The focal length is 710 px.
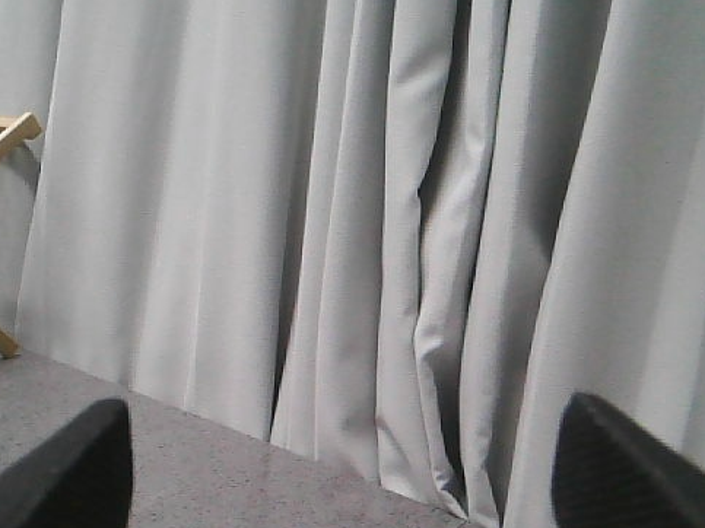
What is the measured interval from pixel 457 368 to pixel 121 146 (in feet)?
1.415

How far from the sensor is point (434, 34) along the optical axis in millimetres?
558

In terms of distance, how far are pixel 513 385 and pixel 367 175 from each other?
0.677ft

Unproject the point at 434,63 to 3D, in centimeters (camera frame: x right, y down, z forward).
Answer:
(6.4, -15.8, 56.0)

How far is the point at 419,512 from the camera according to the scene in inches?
22.80

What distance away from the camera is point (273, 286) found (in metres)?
0.678

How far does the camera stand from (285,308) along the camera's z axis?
0.688 meters

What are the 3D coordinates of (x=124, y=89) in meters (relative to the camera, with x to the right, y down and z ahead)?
(-0.239, -0.183, 0.750)

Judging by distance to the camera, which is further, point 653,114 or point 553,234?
point 553,234

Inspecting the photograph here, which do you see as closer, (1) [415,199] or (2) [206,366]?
(1) [415,199]

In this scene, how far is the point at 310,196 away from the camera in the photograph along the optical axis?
62.4 cm

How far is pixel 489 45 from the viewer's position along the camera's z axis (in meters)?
0.531

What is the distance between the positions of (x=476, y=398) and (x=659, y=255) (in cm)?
16.9

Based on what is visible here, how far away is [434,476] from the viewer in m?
0.581

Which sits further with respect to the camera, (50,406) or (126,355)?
(126,355)

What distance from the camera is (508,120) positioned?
52.3cm

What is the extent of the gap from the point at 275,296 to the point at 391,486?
202mm

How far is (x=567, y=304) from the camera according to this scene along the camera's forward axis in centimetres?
51.6

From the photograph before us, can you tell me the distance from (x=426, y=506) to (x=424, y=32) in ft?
1.248

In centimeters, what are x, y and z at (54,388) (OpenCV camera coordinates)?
(-30.5, 12.8, 74.0)

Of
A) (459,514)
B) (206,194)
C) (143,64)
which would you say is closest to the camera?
(459,514)

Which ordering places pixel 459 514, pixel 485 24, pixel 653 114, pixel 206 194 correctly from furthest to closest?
pixel 206 194 → pixel 459 514 → pixel 485 24 → pixel 653 114

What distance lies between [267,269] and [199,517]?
0.234 metres
